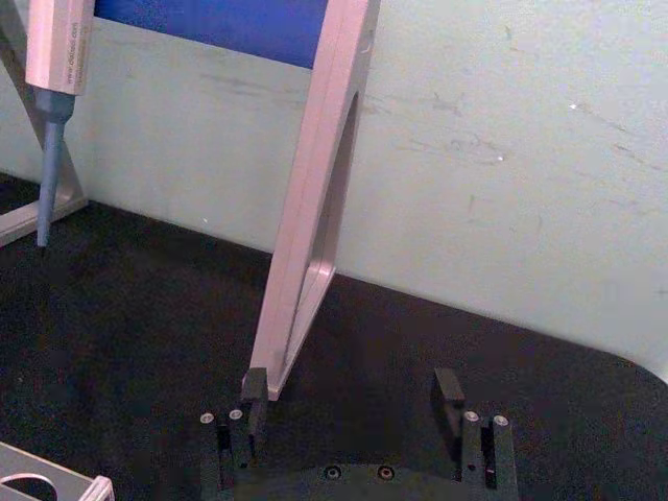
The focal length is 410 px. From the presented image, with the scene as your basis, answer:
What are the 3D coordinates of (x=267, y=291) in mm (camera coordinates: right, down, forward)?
(-40, 26, 257)

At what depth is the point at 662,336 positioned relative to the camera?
38.1 cm

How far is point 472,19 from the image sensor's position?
303mm

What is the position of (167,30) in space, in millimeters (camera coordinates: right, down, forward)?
(-94, -126, 234)

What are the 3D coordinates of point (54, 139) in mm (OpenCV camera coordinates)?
(-167, -67, 246)

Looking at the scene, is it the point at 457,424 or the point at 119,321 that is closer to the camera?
the point at 457,424

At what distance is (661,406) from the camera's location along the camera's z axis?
1.125 feet

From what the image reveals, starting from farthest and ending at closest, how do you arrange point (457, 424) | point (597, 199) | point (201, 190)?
point (201, 190) > point (597, 199) > point (457, 424)

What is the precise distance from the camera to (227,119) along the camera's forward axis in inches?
15.16

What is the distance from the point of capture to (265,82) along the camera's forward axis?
361mm

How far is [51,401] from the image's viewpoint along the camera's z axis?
0.25m

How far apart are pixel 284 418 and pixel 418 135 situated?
0.813 ft

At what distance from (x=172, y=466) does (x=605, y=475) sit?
284 millimetres

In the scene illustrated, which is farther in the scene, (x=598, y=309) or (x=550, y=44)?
(x=598, y=309)

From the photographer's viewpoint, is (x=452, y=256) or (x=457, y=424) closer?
(x=457, y=424)

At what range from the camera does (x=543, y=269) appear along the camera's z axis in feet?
1.24

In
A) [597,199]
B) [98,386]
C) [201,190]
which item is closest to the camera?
[98,386]

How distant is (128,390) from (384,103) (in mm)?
291

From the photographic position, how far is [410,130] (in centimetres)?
35.0

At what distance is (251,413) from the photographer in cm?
14.0

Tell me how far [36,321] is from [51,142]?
0.14 metres

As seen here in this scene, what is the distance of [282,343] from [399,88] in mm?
225

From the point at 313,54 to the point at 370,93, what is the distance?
0.13 meters
